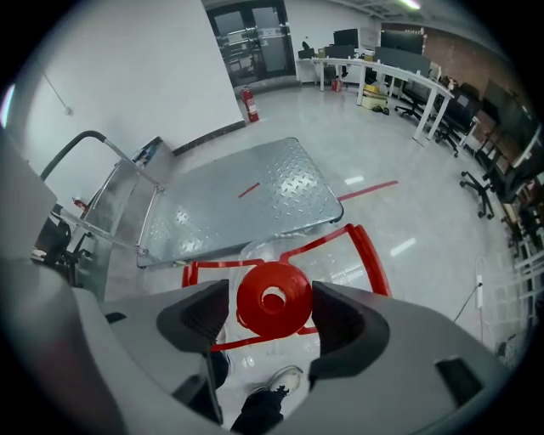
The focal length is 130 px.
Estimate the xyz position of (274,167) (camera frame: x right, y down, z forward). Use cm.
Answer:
(1.3, -25.8, 62.8)

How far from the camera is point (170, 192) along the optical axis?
0.716 metres

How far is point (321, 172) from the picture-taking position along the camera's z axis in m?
0.811

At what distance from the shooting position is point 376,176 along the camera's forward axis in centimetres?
72.3

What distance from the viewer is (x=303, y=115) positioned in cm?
132.7

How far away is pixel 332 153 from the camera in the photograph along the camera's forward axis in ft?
2.927

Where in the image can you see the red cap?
(256, 316)

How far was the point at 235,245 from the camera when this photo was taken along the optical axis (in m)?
0.471

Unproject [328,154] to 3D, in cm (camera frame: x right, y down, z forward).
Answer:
(44.4, -50.3, 89.4)

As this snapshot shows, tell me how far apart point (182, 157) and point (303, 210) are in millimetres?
1692

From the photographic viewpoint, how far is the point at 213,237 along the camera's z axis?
1.642 ft

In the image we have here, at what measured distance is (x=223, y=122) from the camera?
1.280 metres

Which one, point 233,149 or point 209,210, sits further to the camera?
point 233,149

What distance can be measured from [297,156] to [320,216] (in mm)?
370

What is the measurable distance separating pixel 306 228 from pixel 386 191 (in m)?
0.670

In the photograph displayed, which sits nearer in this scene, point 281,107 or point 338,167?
point 338,167

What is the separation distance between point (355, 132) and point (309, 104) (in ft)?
3.336

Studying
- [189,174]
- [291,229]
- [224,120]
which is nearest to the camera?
[291,229]
